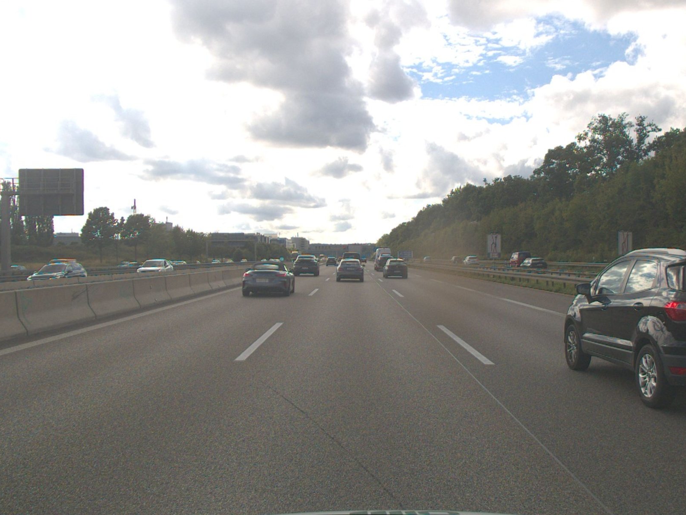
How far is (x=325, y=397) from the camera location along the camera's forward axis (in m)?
7.69

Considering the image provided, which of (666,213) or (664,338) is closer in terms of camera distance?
(664,338)

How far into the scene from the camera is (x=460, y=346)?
476 inches

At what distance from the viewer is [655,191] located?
63098 mm

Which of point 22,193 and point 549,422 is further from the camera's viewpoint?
point 22,193

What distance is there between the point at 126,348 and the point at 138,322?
16.6 ft

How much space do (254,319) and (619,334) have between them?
10.6 meters

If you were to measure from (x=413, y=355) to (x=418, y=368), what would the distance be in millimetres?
1258

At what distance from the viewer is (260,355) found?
1100 cm

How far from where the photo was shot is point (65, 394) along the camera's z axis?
7764 mm

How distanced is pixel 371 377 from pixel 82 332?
25.1 feet

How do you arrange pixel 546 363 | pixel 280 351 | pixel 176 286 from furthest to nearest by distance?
pixel 176 286, pixel 280 351, pixel 546 363

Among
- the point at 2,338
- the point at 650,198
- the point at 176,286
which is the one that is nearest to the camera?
the point at 2,338

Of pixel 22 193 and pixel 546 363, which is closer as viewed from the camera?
pixel 546 363

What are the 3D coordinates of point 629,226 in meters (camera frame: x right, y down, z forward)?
(27.02, -2.79, 64.37)

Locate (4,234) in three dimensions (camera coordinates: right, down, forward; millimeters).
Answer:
(-26064, -1721, 54363)

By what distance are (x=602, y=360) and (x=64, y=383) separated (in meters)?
6.67

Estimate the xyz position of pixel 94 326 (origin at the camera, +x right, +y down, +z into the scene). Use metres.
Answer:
(-5.44, 1.44, 15.41)

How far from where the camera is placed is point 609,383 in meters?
8.62

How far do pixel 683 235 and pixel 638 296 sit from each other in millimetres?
50798

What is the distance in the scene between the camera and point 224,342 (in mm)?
12600

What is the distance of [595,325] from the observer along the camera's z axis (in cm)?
901

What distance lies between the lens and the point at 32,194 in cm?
5437
